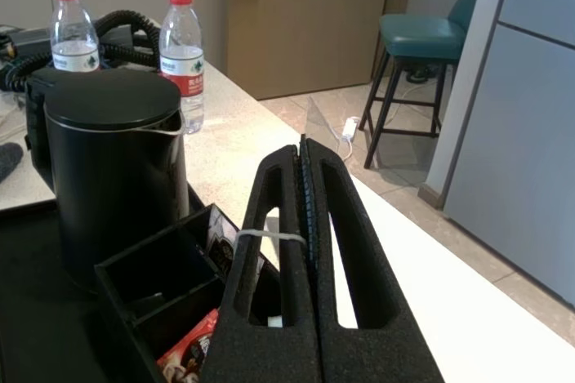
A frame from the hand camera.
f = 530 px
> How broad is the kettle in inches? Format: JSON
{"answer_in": 5.5}
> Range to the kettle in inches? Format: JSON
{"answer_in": 16.9}
